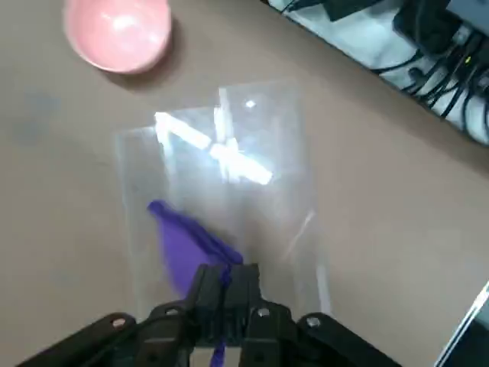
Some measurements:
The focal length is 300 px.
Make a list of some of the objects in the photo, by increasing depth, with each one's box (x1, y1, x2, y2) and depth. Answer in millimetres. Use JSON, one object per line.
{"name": "pink bowl", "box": [64, 0, 171, 73], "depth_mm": 425}
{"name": "clear plastic bag", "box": [117, 82, 330, 317], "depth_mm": 427}

